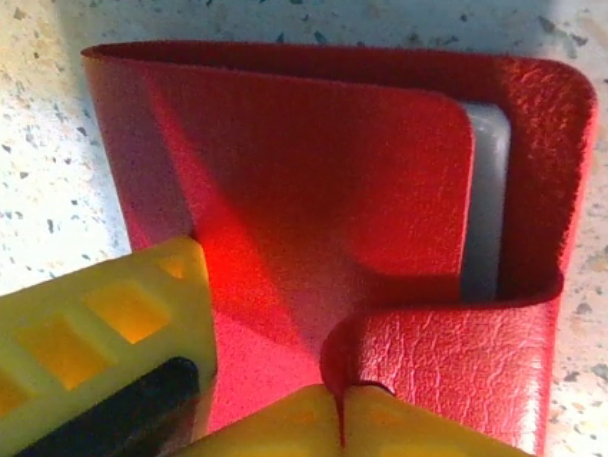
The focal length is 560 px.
How far would the fingers have to move in a straight line to touch the red cover at (314, 165)? (Unit: m) Round it.
0.04 meters
